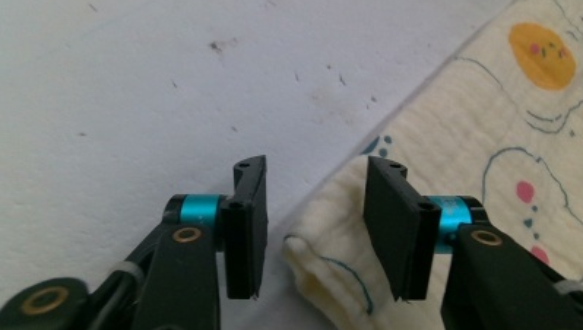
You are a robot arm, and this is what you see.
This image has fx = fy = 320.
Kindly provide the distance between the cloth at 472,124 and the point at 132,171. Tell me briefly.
5.3 inches
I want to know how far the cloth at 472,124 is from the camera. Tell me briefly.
Approximately 5.2 inches.
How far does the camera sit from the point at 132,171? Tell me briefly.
Maybe 4.4 inches.
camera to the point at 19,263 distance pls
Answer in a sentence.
That's 3.7 inches.
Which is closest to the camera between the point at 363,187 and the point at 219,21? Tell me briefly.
Closer: the point at 363,187
